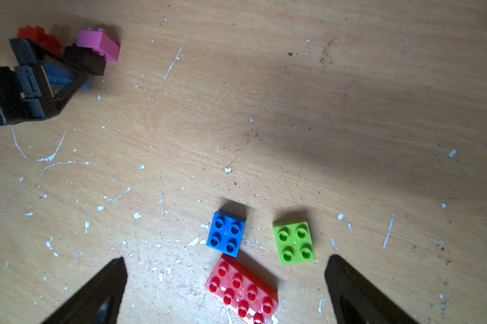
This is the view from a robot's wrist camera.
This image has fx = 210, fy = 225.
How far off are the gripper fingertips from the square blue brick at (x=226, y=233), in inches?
approx. 4in
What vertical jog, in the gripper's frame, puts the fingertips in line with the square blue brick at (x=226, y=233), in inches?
down 3in
